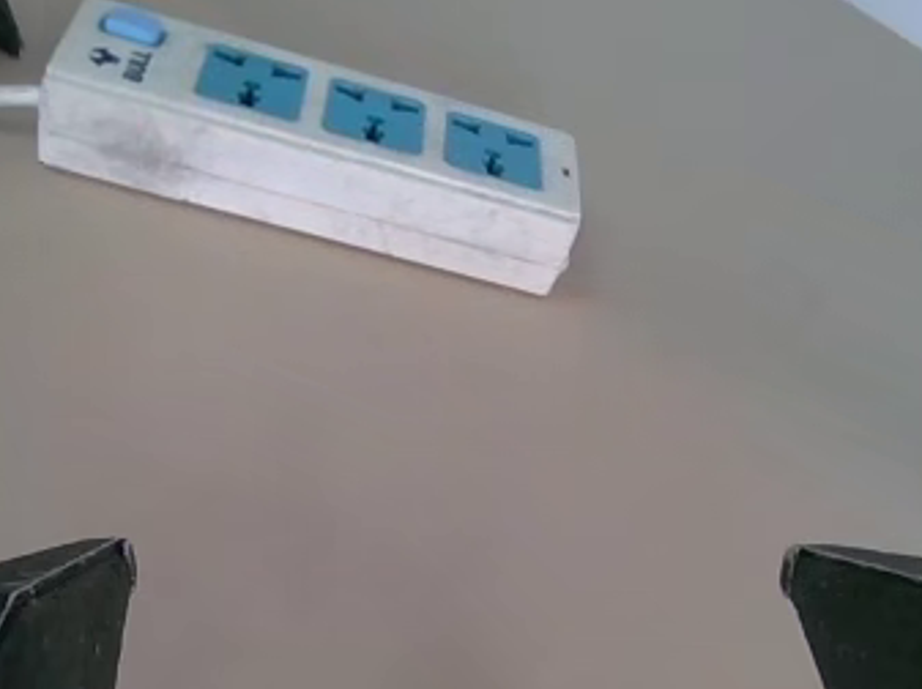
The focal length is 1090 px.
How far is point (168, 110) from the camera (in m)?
0.333
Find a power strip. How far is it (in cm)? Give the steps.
Location: (160, 105)
Opposite edges: (48, 75), (577, 214)
Apparent span = sqrt((577 - 48)^2 + (214 - 75)^2) = 547 px
Real span: about 17.3 cm
Distance from the camera = focal length * real span / apparent span = 1090 * 17.3 / 547 = 34.5 cm
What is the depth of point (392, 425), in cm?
32.1
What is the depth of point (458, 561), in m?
0.296
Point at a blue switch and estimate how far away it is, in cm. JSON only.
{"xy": [129, 23], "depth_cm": 34.8}
